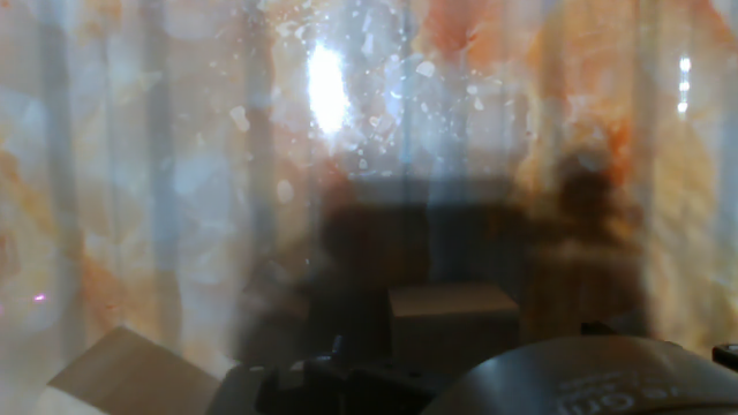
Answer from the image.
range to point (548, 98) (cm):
24.8
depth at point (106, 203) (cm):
24.3
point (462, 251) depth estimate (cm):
25.4
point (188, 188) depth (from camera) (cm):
24.4
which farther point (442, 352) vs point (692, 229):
point (692, 229)
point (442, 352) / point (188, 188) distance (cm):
13.7
